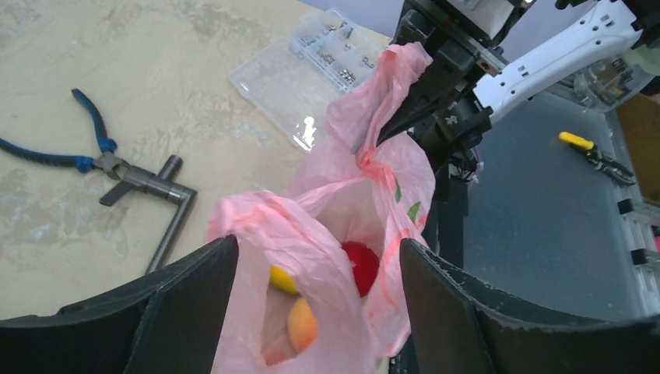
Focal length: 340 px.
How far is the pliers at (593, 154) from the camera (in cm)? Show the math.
True span ≈ 20.2 cm
Edges: (563, 131), (633, 185)
Apparent span = √((633 - 563)² + (185 - 131)²) = 88 px
Distance = focal length × true span / apparent span = 340 × 20.2 / 88 = 78.0 cm
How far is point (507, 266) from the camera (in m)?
0.567
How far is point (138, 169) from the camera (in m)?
0.431
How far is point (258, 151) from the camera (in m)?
0.521
